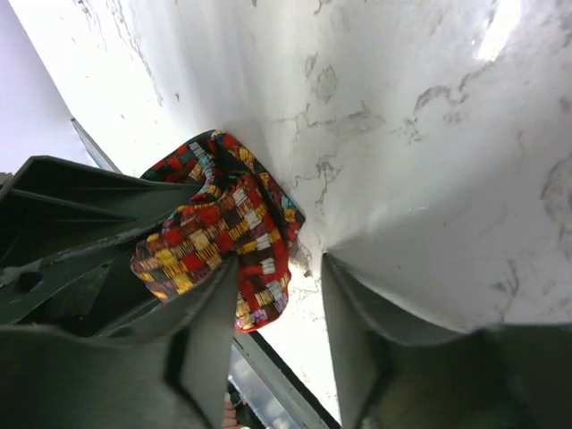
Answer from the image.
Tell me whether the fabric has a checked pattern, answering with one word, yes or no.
Yes
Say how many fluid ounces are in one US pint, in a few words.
16 US fluid ounces
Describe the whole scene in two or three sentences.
A close-up view shows a white, marble-like surface with grey veins. A piece of plaid fabric in red, yellow and dark colours lies on it, next to a black object at the left. Blurry dark gripper fingers reach in from the bottom edge.
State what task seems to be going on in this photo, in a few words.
Handling or folding a plaid cloth
At what distance from the camera does the spot @ (215, 232) appear? Answer in cm. No need to be exact.
~14 centimeters
